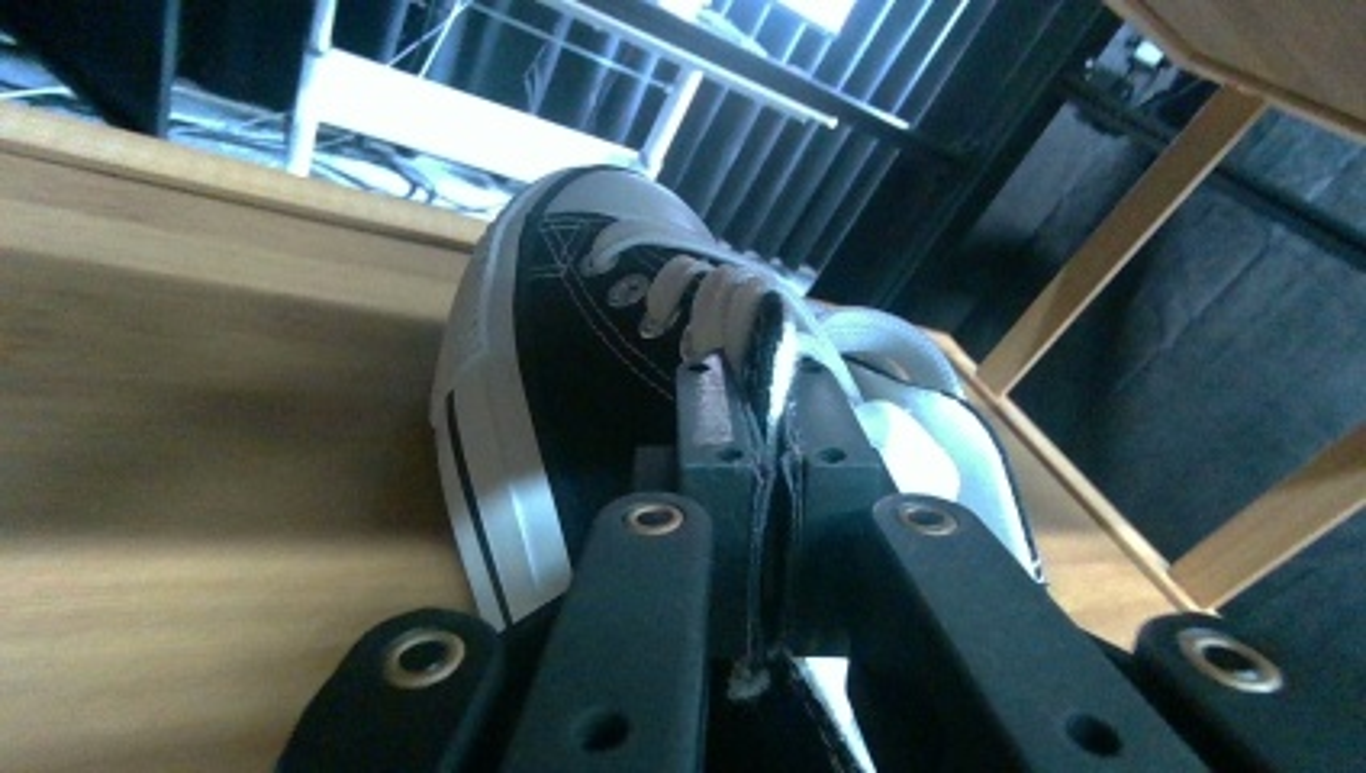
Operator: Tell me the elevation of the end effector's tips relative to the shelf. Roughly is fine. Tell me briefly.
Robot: The tool tip's height over the shelf is 6 cm.
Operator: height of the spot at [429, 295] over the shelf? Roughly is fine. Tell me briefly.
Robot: Relative to the shelf, the height of the spot at [429, 295] is 0 cm.
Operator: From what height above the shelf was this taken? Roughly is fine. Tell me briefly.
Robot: The camera is 12 cm above the shelf.
